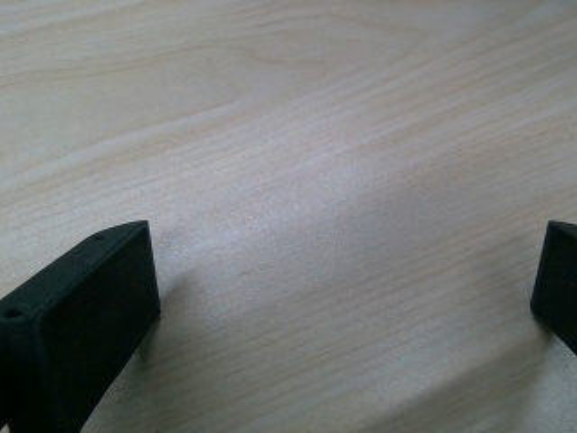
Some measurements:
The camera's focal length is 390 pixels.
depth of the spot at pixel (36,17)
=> 16.8 centimeters
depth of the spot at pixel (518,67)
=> 15.1 centimeters
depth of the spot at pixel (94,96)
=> 14.9 centimeters
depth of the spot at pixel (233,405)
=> 10.0 centimeters
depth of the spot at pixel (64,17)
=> 16.8 centimeters
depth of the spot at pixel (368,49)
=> 15.6 centimeters
